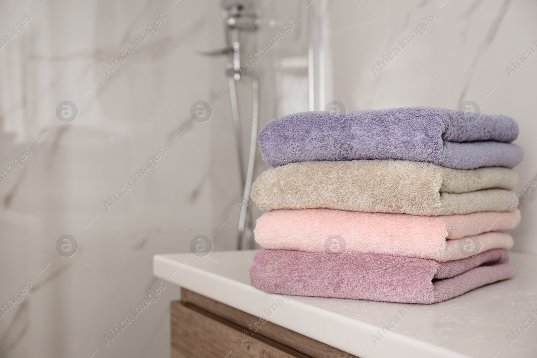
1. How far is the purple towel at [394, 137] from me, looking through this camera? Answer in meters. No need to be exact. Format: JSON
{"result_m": 0.87}
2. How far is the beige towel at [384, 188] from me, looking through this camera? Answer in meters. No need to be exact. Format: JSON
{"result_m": 0.87}
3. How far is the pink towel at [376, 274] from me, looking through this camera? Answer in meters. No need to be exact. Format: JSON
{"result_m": 0.86}
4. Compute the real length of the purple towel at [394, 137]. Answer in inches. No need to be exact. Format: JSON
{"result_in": 14}
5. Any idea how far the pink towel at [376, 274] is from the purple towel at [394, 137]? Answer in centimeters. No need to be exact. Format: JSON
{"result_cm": 18}
